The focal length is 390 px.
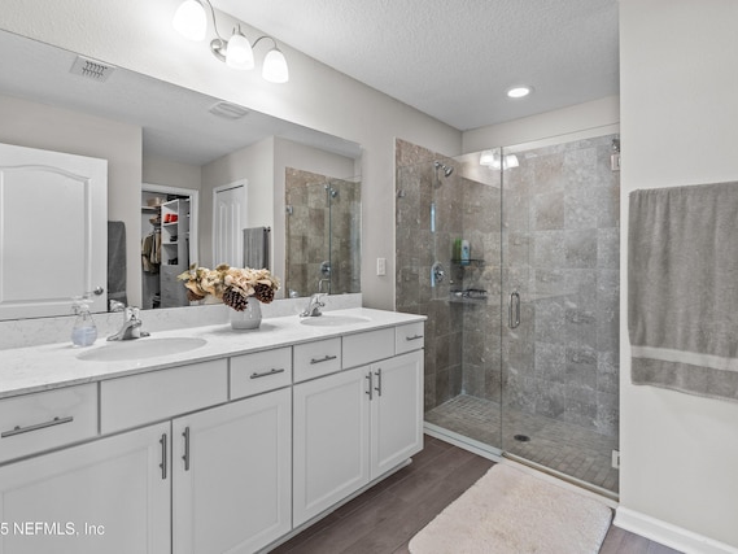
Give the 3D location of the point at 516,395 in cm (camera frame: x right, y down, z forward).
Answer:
(111, 88, 286)

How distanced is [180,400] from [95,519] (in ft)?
1.24

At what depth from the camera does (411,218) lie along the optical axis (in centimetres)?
297

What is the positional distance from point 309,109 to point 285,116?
18 cm

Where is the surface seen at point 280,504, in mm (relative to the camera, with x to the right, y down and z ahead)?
(-354, 916, 1568)

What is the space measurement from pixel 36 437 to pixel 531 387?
2.77 metres

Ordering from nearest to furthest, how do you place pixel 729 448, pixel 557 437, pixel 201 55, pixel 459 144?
pixel 729 448, pixel 201 55, pixel 557 437, pixel 459 144

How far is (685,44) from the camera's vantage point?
1610 mm

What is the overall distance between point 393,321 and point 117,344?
1.26 m

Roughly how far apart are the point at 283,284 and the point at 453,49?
5.49ft

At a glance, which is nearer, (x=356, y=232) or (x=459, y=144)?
(x=356, y=232)

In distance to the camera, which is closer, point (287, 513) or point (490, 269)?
point (287, 513)

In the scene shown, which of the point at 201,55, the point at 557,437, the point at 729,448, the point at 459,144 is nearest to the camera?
the point at 729,448

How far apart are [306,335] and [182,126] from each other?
3.81ft

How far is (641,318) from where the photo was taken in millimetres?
1708

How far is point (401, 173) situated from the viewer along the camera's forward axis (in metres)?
2.91

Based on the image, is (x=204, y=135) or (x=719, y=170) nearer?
(x=719, y=170)

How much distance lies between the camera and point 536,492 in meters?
2.04

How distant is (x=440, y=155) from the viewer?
3.25 meters

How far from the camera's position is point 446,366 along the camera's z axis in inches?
126

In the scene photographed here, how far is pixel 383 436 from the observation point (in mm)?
2032

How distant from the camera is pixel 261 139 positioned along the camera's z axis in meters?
2.13

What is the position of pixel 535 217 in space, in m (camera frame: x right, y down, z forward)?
(1.18, -0.42, 2.72)
